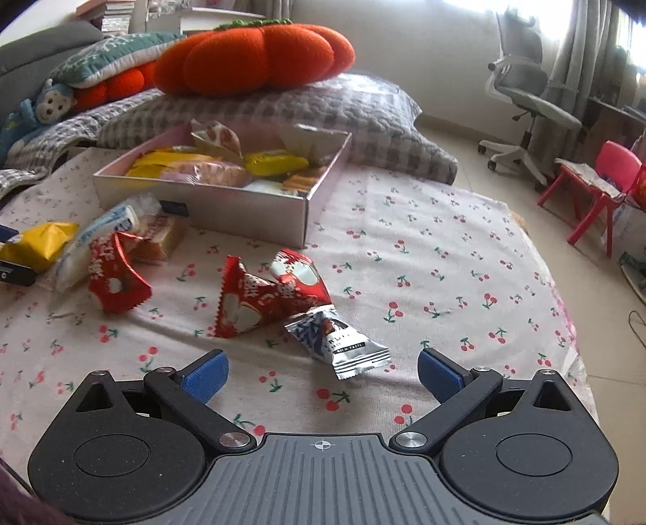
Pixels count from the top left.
Q: the depth at the spot at pixel [474, 112] (centimeters)? Format: JSON
A: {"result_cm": 176.3}
Q: how far apart the spot at pixel [211, 97] and the spot at pixel [474, 112]
(Unit: centimeters) Format: JSON
A: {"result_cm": 209.3}
Q: Give the depth of the spot at pixel [213, 467] relative to the camera. (Unit: centimeters) Format: JSON
A: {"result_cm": 4.7}
Q: Find the distance between the spot at pixel [211, 97] and the camera. (Unit: centimeters) Format: JSON
A: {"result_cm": 39.7}
Q: How far is the spot at pixel [409, 74] from where the picture was taken (centimeters)? Format: JSON
A: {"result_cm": 171.3}
Q: How far does the camera sit from the spot at pixel [99, 305] (centimeters)? Format: JSON
A: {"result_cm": 16.9}
Q: Are the camera and the spot at pixel [430, 43] separated by more than 65 cm? Format: JSON
A: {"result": true}
Q: Work out how far the spot at pixel [91, 164] is from the camera's viewpoint. (Unit: centimeters) Format: JSON
A: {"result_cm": 39.0}
